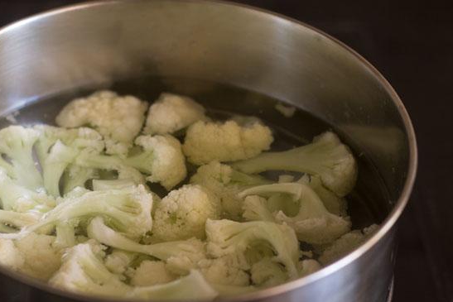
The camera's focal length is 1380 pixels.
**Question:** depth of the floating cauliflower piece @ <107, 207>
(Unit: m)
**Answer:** I'd say 0.576 m.

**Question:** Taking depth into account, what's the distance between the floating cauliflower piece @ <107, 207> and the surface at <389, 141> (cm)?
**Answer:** Roughly 13.0 cm.

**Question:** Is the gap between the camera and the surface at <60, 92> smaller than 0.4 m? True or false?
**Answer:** false

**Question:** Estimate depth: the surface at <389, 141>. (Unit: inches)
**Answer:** The camera is 23.9 in from the surface at <389, 141>.

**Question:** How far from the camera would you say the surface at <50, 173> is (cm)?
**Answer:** The camera is 61.6 cm from the surface at <50, 173>.

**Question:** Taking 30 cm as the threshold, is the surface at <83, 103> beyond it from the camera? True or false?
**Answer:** true

